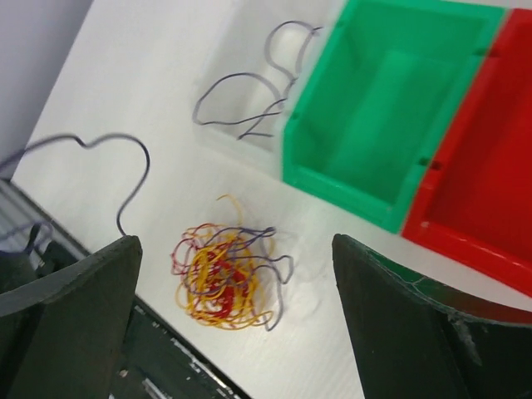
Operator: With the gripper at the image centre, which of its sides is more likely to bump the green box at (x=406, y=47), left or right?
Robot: right
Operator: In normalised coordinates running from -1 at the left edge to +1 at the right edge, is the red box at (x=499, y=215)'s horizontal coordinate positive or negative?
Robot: positive
